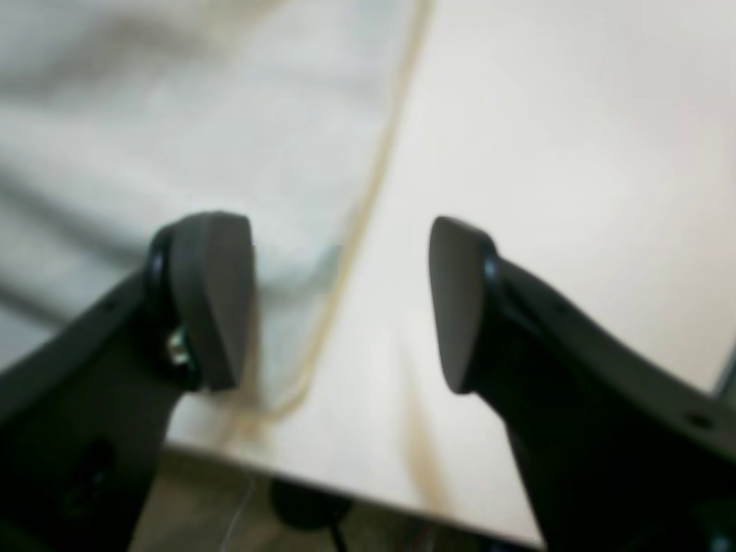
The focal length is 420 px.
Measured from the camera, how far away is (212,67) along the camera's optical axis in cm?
13.8

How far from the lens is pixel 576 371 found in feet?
0.216

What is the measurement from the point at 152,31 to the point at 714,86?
0.273 meters

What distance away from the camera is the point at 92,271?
0.133 metres

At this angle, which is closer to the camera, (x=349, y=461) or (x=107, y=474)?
(x=107, y=474)

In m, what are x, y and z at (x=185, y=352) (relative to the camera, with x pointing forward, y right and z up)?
(0.084, -0.037, -0.016)

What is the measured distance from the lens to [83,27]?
0.121 m

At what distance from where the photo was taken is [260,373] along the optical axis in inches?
6.37

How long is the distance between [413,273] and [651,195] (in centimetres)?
14.3

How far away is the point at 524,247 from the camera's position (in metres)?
0.203

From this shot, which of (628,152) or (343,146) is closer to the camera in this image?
(343,146)

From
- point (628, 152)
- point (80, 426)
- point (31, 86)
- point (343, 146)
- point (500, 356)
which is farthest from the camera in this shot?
point (628, 152)

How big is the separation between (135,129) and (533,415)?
0.454 feet

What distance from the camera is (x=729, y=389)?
0.286 metres

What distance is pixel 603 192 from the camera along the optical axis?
0.217m

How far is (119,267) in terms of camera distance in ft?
0.446

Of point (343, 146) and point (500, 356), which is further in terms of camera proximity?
point (343, 146)

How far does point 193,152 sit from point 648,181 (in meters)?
0.222

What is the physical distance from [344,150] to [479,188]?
0.064m

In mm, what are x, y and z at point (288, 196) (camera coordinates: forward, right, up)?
(155, -30, 30)

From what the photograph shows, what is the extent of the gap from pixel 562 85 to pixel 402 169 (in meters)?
0.088

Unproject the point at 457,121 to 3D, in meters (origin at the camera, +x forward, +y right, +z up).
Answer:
(0.178, 0.037, 0.064)

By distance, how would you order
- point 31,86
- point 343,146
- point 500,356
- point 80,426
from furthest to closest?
point 343,146, point 31,86, point 500,356, point 80,426
